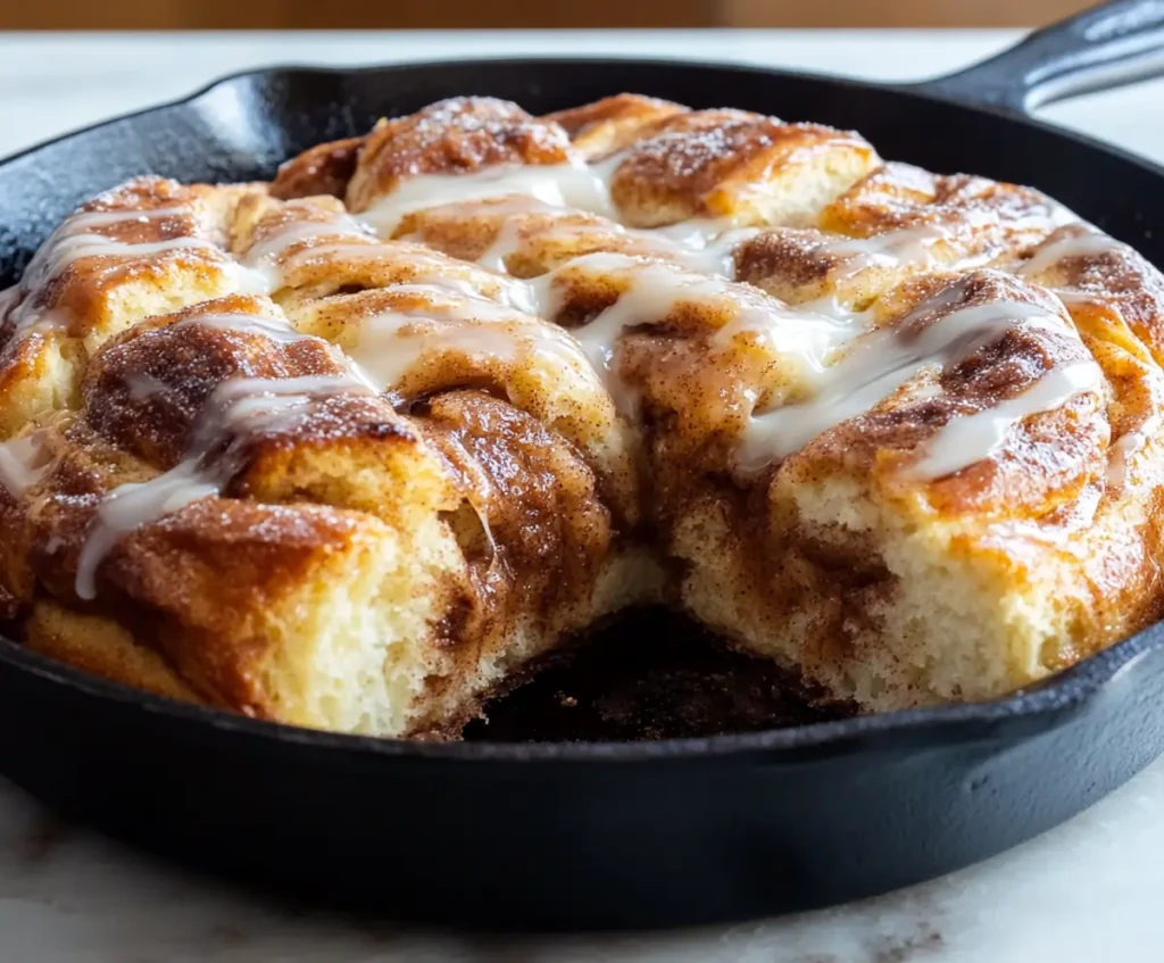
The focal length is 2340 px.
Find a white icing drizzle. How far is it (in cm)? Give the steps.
Position in the image: (881, 376)
Endpoints: (737, 450), (1030, 304)
Apparent size = sqrt((1030 - 737)^2 + (450 - 304)^2) = 327 px
Physical size ≈ 7.0 cm
Depth = focal length * physical size / apparent size = 2340 * 7.0 / 327 = 50.1 cm
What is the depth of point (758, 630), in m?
0.52
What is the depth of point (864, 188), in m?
0.57
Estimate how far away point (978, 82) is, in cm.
66.6
